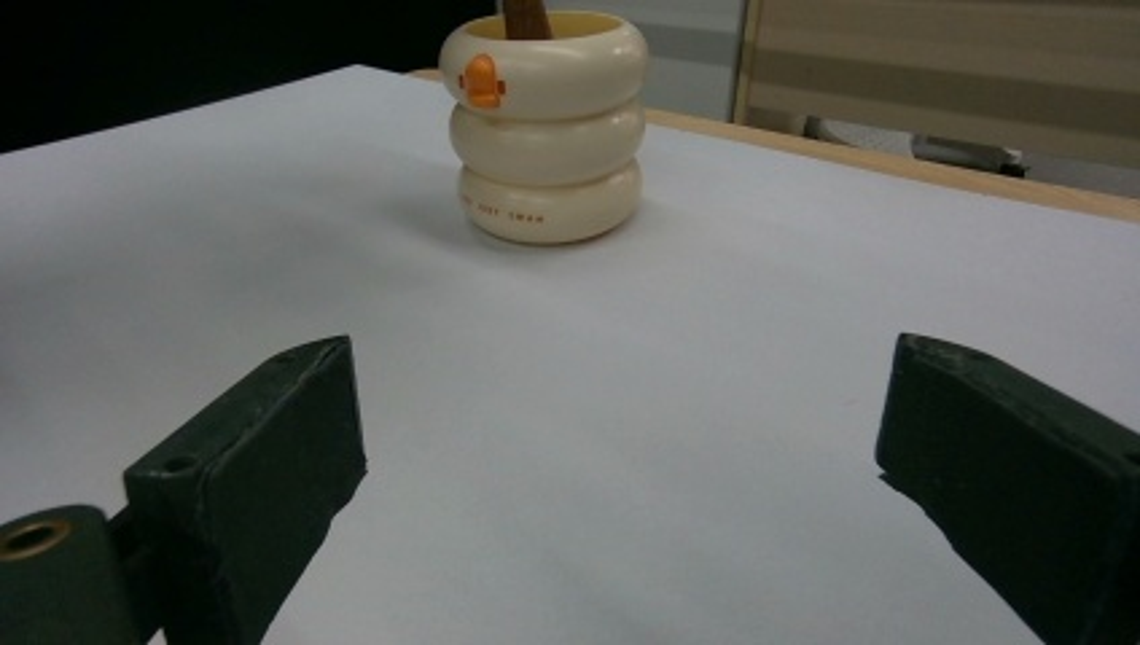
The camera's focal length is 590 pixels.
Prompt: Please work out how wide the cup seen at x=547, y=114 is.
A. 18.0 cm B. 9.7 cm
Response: B. 9.7 cm

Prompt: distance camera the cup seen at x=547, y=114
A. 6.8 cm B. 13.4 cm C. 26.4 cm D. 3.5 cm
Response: C. 26.4 cm

